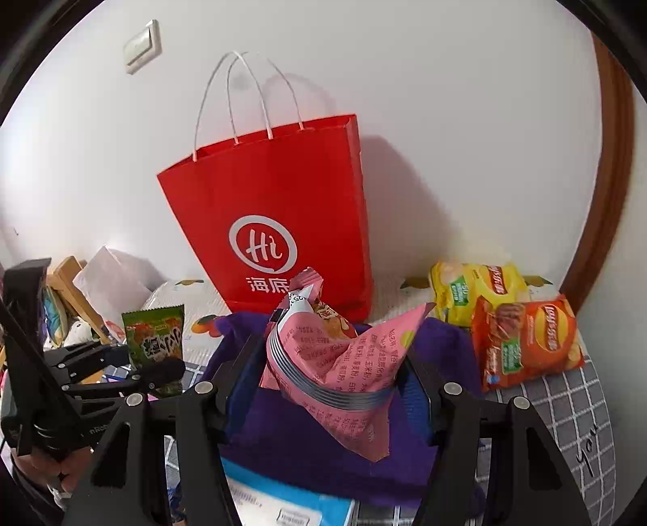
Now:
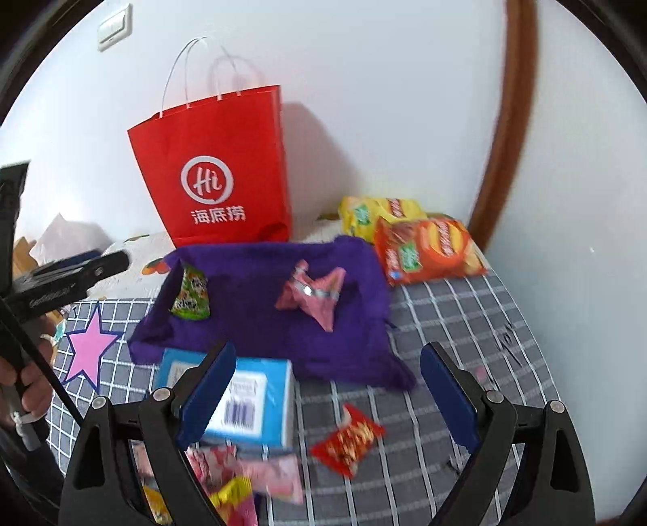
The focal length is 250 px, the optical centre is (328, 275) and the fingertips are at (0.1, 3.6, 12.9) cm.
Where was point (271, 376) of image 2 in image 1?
[328, 516]
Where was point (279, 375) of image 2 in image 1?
[338, 515]
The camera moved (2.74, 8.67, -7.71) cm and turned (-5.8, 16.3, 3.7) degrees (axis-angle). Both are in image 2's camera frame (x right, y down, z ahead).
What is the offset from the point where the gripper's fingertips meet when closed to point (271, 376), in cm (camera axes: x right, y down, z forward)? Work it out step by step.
Match in image 1: (328, 516)
Lens distortion: too large to triangulate
Estimated depth: about 22.6 cm
Right of the camera: about -5.6 cm
Down from the camera: about 9.9 cm
Offset = (right, down, depth) - fingertips = (-5.6, 9.9, 22.6) - (0.1, 3.6, 12.9) = (-5.7, 6.3, 9.7) cm
Would closing now pinch that exact spot? no
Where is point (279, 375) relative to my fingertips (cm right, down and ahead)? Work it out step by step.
Match in image 1: (338, 515)
Lens distortion: too large to triangulate
Estimated depth: about 22.8 cm
Right of the camera: about -4.8 cm
Down from the camera: about 9.8 cm
Offset = (right, down, depth) - fingertips = (-4.8, 9.8, 22.8) - (0.1, 3.6, 12.9) = (-4.9, 6.2, 9.9) cm
Would closing now pinch that exact spot? no
